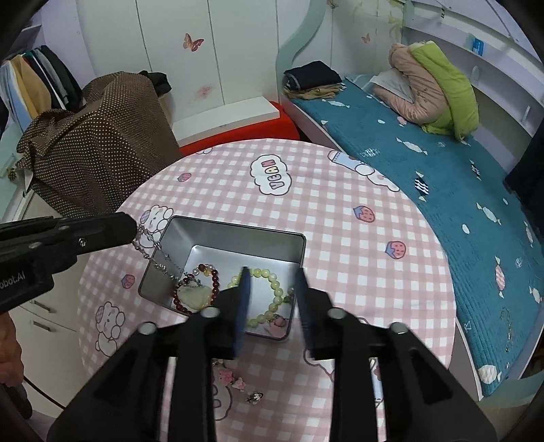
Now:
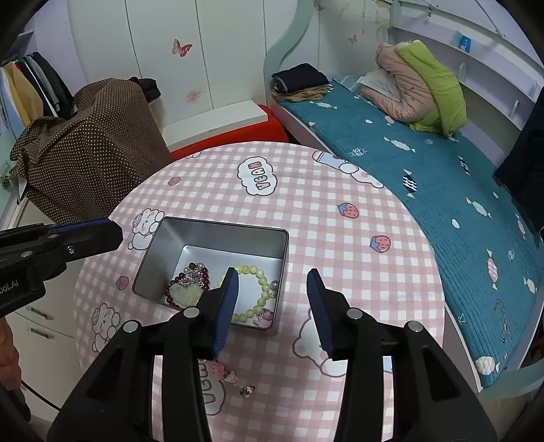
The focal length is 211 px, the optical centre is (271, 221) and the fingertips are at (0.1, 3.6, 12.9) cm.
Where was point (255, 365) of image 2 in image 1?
[264, 372]
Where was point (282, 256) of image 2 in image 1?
[297, 260]
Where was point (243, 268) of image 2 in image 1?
[255, 271]
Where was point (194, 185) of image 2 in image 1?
[205, 182]
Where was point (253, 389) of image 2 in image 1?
[261, 396]
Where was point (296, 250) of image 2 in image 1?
[311, 253]
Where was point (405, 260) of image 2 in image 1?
[420, 267]
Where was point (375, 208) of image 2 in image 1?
[391, 213]
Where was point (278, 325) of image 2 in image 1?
[290, 332]
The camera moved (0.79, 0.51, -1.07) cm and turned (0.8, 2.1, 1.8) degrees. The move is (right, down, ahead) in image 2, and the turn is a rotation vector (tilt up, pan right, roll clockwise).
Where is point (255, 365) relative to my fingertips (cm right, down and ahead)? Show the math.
Match in image 1: (264, 372)
Lens distortion: too large to triangulate
Estimated depth ≈ 18.0 cm
Right of the camera ≈ -1.7 cm
Down from the camera ≈ 15.0 cm
Offset = (right, down, depth) − fingertips = (-1.7, 15.0, 18.0) − (0.1, 3.6, 12.9) = (-1.8, 11.4, 5.1) cm
If I closed now, would that point be between the fingertips? no
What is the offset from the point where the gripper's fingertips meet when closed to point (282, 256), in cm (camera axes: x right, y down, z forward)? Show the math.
Match in image 1: (297, 260)
Lens distortion: small
Corrected for the turn = (297, 260) rotated by (-0.8, -2.1, -1.8) degrees = (290, 262)
Parallax in x = 290 − 282 = 8 px, too small to triangulate
Estimated depth ≈ 24.5 cm
Right of the camera ≈ 1.2 cm
Down from the camera ≈ 4.2 cm
Offset = (right, down, depth) − fingertips = (1.2, 4.2, 24.5) − (0.1, 3.6, 12.9) = (1.1, 0.6, 11.6) cm
If I closed now, would that point be between the fingertips? no
